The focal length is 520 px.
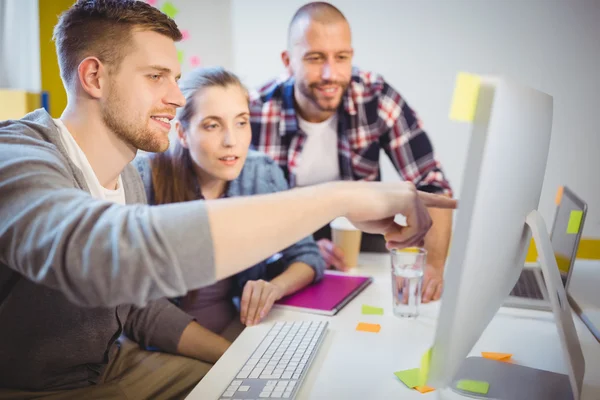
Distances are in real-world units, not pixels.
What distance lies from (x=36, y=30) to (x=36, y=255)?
2.28 metres

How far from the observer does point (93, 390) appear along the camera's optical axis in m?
0.99

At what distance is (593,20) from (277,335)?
2191mm

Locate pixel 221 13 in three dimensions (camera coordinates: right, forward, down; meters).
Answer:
(-0.45, 2.94, -1.06)

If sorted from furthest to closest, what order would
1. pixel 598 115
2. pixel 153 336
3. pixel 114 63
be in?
pixel 598 115, pixel 153 336, pixel 114 63

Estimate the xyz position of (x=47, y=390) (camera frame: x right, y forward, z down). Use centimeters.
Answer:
(-46, 95, 35)

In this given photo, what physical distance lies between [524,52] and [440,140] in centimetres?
56

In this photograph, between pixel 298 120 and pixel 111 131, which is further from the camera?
pixel 298 120

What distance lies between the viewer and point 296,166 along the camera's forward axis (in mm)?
2098

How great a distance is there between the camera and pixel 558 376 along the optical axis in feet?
2.83

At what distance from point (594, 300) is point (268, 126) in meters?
1.30

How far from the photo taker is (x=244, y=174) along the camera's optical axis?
1.63 metres

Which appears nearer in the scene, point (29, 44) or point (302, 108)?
point (302, 108)

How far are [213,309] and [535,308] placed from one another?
835 mm

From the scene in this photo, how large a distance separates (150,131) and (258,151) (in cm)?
87

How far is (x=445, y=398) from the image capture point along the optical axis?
789 mm

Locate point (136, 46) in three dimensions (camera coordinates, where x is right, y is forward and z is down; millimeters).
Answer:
(-327, 1036, -307)

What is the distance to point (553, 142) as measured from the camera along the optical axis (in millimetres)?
2346

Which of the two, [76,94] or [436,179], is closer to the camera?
[76,94]

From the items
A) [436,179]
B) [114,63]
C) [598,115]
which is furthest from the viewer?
[598,115]

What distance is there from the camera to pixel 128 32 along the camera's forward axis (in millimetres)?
1037

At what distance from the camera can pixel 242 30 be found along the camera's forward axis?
9.44ft

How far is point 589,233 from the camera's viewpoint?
200 cm
